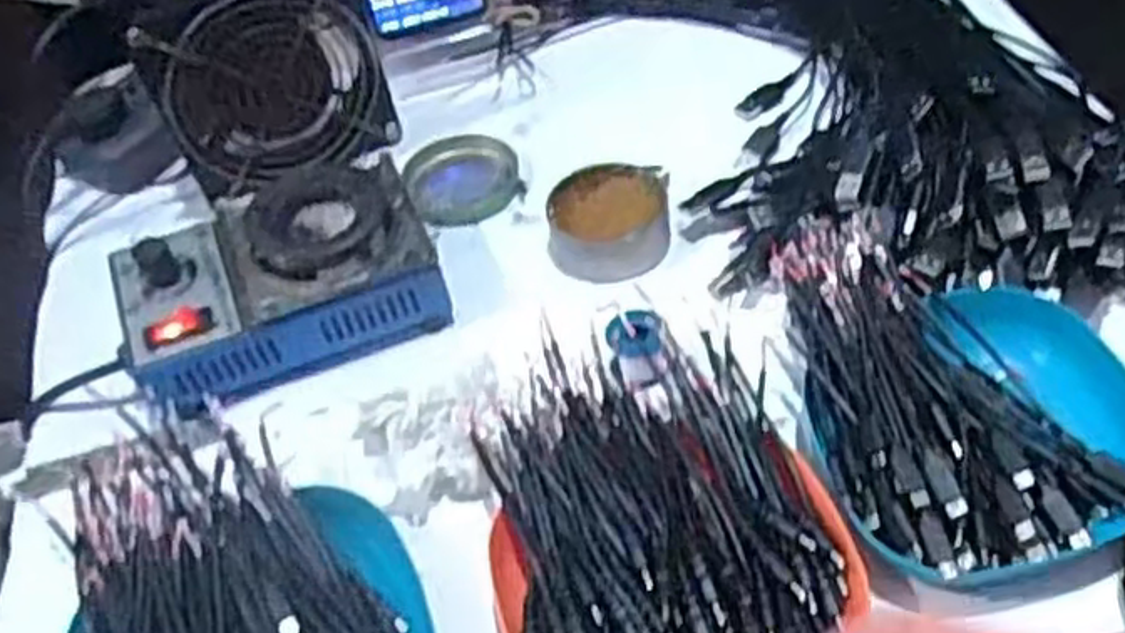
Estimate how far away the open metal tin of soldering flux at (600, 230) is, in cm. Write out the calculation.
Endpoints: (547, 223), (670, 224)
Real size ≈ 6.6 cm
Apparent size = √((670 - 547)² + (224 - 223)²) = 123 px
Focal length ≈ 1070 px
Distance = focal length · real size / apparent size = 1070 · 6.6 / 123 = 57.4 cm
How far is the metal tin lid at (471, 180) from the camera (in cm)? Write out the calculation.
Endpoints: (403, 183), (526, 184)
Real size ≈ 7.2 cm
Apparent size = √((526 - 403)² + (184 - 183)²) = 123 px
Distance = focal length · real size / apparent size = 1070 · 7.2 / 123 = 62.6 cm
